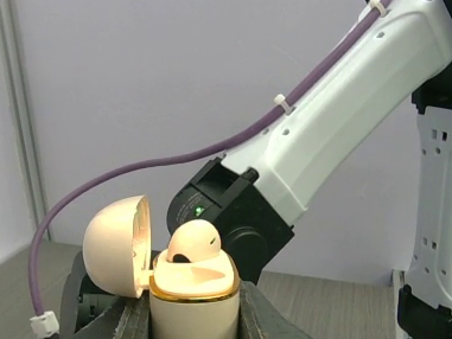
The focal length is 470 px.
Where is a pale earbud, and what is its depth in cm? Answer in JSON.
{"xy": [195, 242], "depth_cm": 12.8}
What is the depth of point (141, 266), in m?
0.117
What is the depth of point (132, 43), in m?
0.803
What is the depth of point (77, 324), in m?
0.294
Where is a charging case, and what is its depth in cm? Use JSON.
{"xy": [192, 295], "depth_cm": 10.7}
